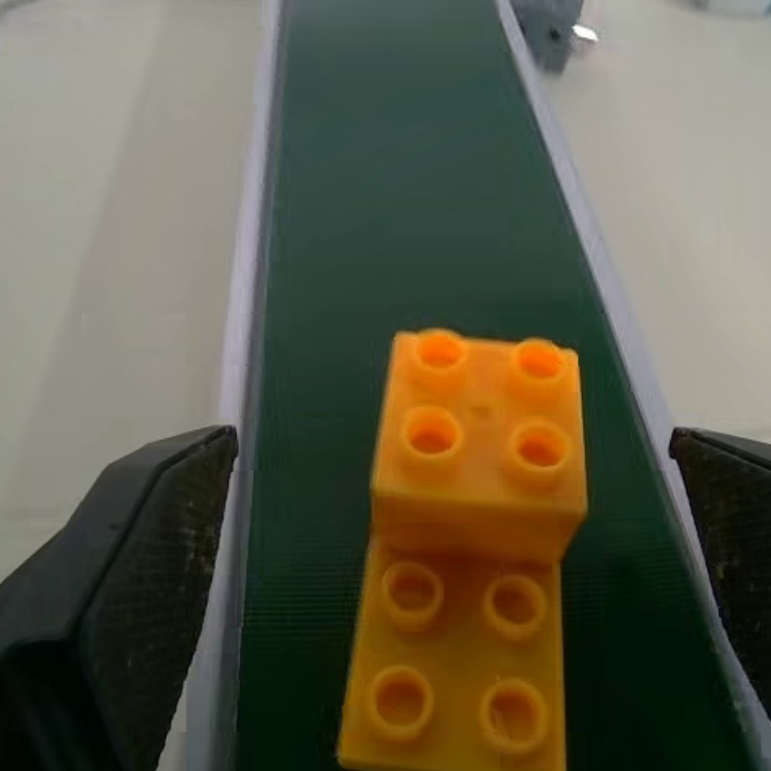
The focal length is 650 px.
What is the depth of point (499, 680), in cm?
8.0
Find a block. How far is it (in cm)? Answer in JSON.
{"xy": [471, 548], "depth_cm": 8.7}
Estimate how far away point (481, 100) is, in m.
0.178
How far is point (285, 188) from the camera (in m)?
0.152
